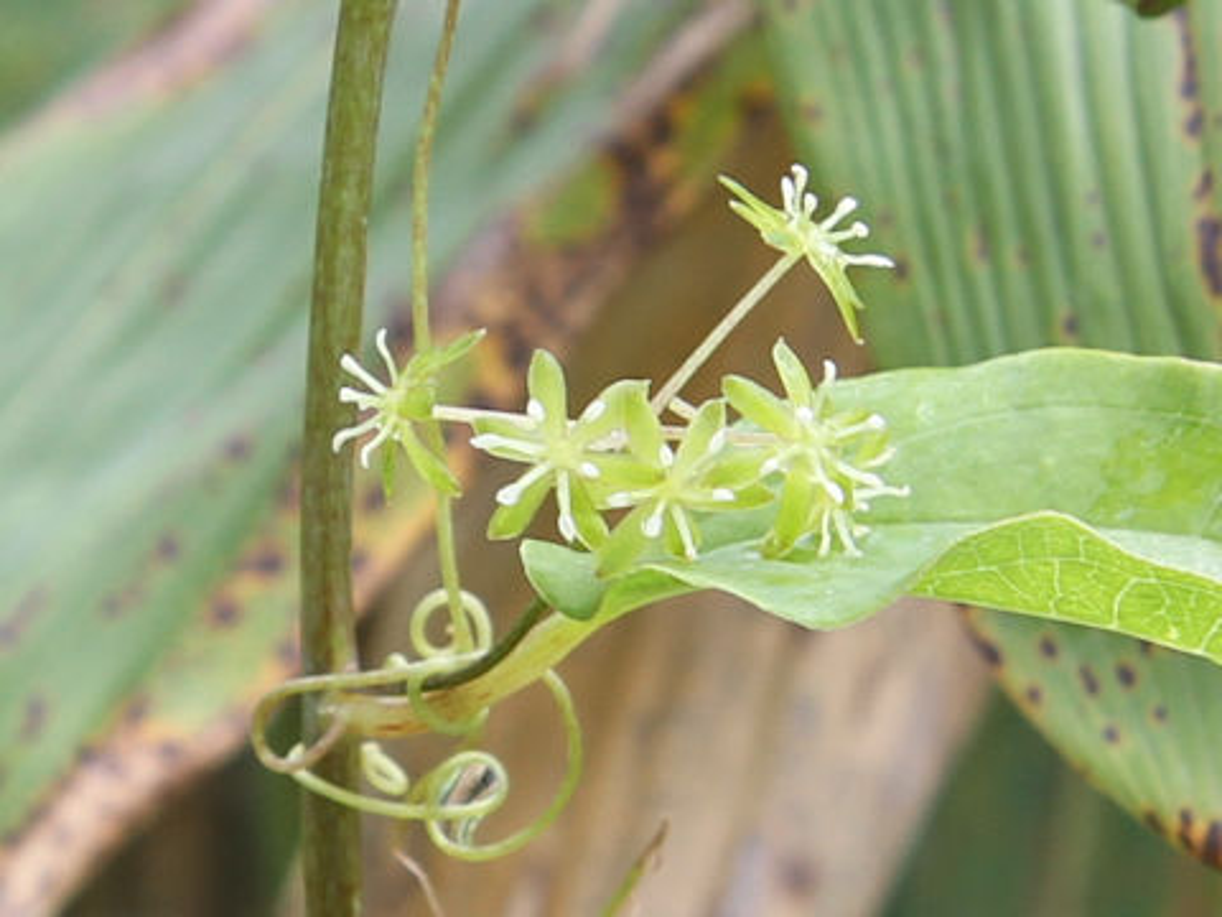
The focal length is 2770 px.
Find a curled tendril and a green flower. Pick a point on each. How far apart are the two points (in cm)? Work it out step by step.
Curled tendril: at (456, 790), depth ≈ 16.7 cm
Green flower: at (815, 457), depth ≈ 14.1 cm
Offset in the image plane ≈ 2.8 cm
Depth offset = 16.7 - 14.1 = 2.6 cm
Straight-line distance = √(offset in the image plane² + depth offset²) = √(2.8² + 2.6²) = 3.8 cm
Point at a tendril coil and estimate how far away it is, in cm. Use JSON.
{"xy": [449, 778], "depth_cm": 16.4}
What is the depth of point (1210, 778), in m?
0.196
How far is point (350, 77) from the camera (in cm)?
14.6
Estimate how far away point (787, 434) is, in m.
0.141
